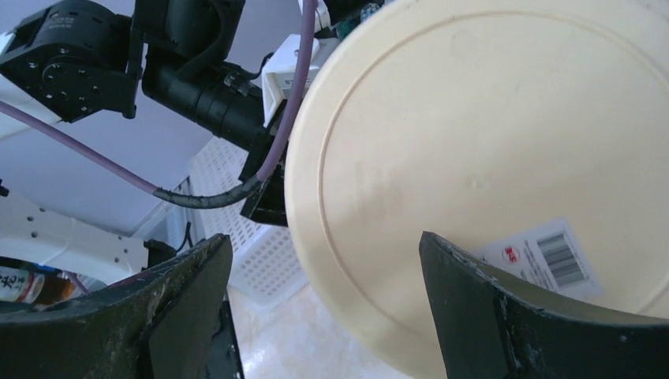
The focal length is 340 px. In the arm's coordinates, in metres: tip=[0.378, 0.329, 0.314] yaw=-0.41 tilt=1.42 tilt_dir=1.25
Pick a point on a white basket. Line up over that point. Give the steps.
White basket: at (268, 278)
Where the gripper would land: (350, 254)
Gap right in the picture ≈ -0.263 m
Gap up in the picture ≈ 0.085 m, after correcting for the viewing angle (in raw pixels, the point is below the landing spot)
Picture right, in the arm's axes = (cos(yaw), sin(yaw)) = (cos(-0.41), sin(-0.41)) = (0.917, -0.399)
Picture up, in the arm's axes = (-sin(yaw), cos(yaw)) = (0.399, 0.917)
Move = gap right · picture right + gap up · picture up = -0.263 · (0.917, -0.399) + 0.085 · (0.399, 0.917) = (-0.207, 0.183) m
Target = tip + move = (0.378, 0.329) + (-0.207, 0.183) = (0.171, 0.512) m
Distance to move = √((-0.207)² + 0.183²) = 0.276 m
Lined up before the move (within 0.02 m)? 0.276 ≥ 0.02, so no
